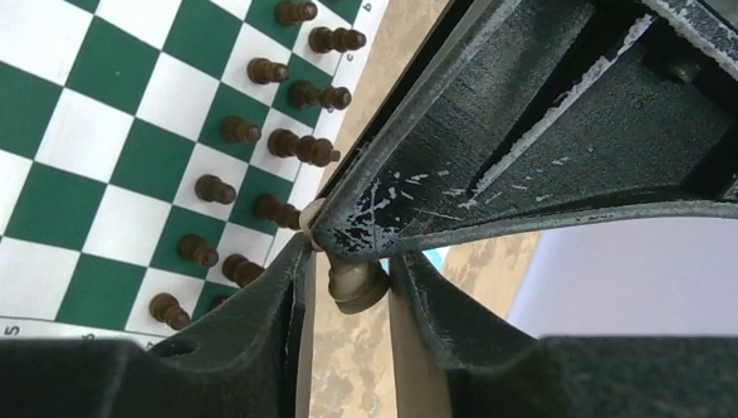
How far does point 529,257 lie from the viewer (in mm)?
591

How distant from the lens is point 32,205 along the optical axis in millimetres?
253

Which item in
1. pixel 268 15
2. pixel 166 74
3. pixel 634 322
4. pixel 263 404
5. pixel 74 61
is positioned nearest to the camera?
pixel 263 404

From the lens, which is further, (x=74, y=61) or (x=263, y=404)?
(x=74, y=61)

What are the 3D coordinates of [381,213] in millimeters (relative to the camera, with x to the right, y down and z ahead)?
(3, 1, 119)

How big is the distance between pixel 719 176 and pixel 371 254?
0.074 metres

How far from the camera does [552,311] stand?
22.90 inches

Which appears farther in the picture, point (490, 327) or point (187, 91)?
point (187, 91)

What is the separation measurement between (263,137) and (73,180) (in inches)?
4.33

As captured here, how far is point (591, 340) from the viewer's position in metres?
0.035

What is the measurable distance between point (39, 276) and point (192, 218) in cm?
8.2

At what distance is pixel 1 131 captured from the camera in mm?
238

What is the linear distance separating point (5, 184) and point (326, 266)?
20.1 cm

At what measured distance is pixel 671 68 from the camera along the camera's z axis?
0.341ft

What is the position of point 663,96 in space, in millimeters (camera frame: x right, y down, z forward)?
(59, -23, 109)

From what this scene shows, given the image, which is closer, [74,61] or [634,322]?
[74,61]

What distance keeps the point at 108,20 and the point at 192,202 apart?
0.344 ft

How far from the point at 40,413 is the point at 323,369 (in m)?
0.395

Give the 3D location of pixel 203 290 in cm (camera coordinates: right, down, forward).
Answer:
(-10.0, 4.8, 32.6)

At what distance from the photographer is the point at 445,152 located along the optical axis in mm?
114

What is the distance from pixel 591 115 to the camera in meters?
0.111

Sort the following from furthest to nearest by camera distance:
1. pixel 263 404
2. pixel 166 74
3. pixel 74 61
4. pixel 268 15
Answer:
pixel 268 15 → pixel 166 74 → pixel 74 61 → pixel 263 404

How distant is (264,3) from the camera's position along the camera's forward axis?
12.30 inches
